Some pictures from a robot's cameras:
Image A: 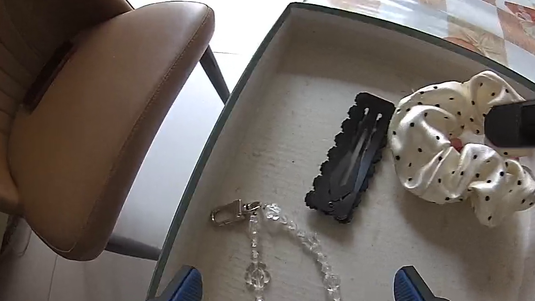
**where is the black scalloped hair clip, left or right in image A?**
Right

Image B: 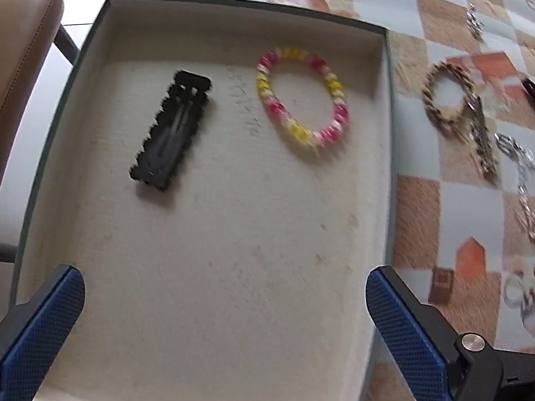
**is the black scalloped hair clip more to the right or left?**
Left

